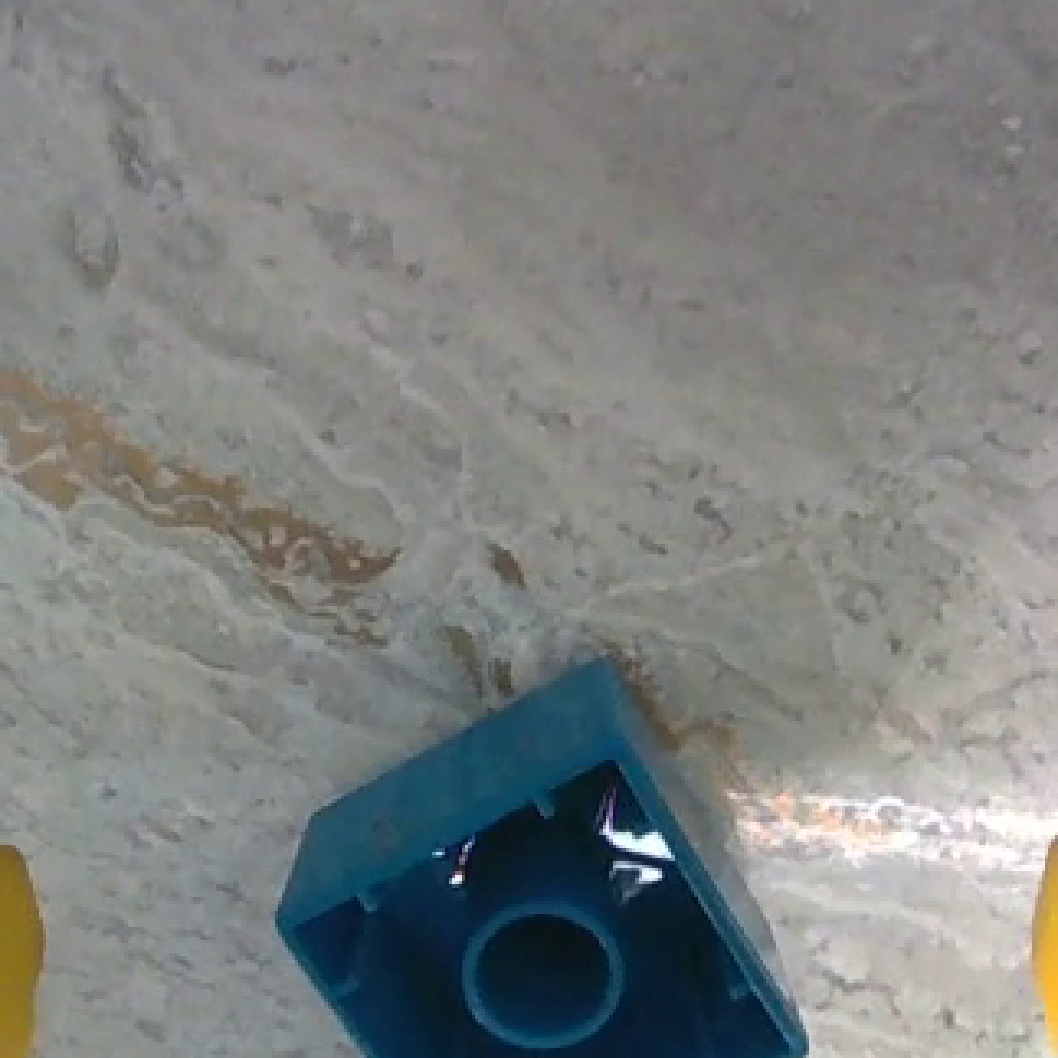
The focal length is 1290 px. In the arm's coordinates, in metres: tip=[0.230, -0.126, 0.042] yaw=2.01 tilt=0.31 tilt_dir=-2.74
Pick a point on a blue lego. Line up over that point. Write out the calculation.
Blue lego: at (519, 915)
Where the gripper would land: (526, 832)
Gap right in the image ≈ 0.000 m
Gap up in the image ≈ -0.005 m
Image right, in the arm's axes = (cos(yaw), sin(yaw)) = (cos(2.01), sin(2.01)) = (-0.425, 0.905)
Image up, in the arm's axes = (-sin(yaw), cos(yaw)) = (-0.905, -0.425)
Move = gap right × image right + gap up × image up = 0.000 × (-0.425, 0.905) + (-0.005) × (-0.905, -0.425) = (0.005, 0.002) m
New position = tip + move = (0.230, -0.126) + (0.005, 0.002) = (0.235, -0.124) m
Length of the move = √(0.005² + 0.002²) = 0.005 m
Lined up before moving (within 0.02 m)? 0.005 < 0.02, so yes
